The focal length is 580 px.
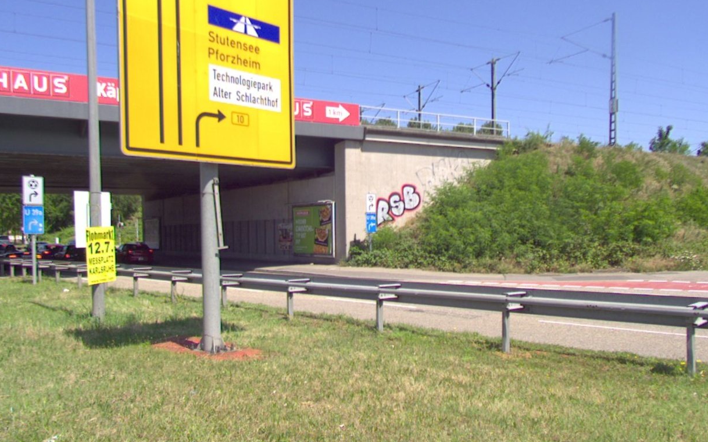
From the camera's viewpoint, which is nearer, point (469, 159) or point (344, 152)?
point (344, 152)

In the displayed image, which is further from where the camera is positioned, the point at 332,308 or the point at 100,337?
the point at 332,308

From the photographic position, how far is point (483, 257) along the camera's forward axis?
24.7 meters

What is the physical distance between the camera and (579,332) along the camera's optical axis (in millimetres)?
9922

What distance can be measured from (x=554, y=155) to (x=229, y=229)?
20.7 meters

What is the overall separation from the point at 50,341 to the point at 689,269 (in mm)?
22537

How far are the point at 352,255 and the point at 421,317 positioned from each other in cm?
1636

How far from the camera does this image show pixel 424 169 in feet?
101

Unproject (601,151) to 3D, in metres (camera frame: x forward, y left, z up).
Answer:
(36.73, -15.49, 4.22)

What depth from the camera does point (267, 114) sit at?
25.4 ft

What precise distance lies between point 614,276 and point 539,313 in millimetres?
17142

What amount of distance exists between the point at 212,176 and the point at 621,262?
69.0ft

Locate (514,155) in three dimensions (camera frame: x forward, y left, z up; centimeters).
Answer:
(3373, -926, 365)

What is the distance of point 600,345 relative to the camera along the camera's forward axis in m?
8.49

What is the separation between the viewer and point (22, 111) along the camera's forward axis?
21317mm

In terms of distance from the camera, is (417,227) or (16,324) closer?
(16,324)

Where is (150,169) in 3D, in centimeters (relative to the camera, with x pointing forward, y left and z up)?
(2819, 991, 244)

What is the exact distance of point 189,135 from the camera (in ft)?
22.5

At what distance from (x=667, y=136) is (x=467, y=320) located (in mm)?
55129

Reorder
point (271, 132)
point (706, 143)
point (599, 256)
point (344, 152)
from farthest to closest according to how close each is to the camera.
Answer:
1. point (706, 143)
2. point (344, 152)
3. point (599, 256)
4. point (271, 132)

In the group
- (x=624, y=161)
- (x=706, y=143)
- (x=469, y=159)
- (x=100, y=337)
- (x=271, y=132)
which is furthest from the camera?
(x=706, y=143)

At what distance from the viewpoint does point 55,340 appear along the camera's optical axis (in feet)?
25.7

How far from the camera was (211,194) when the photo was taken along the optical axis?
41892 mm
